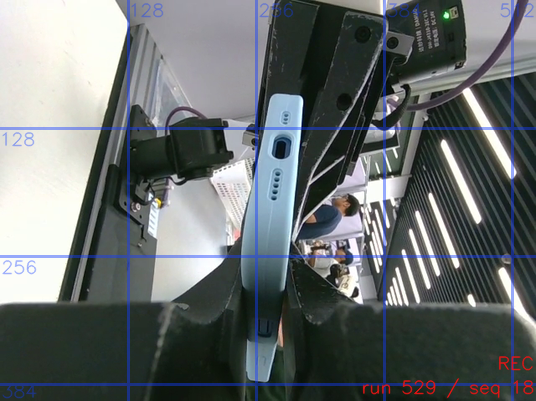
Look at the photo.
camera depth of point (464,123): 3.68 m
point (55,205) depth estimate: 0.35 m
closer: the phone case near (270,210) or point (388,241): the phone case near (270,210)
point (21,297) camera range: 0.29 m
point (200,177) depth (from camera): 0.48 m
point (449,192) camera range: 4.04 m
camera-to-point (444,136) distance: 4.13 m
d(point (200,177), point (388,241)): 4.77 m
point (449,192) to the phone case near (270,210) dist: 4.54 m
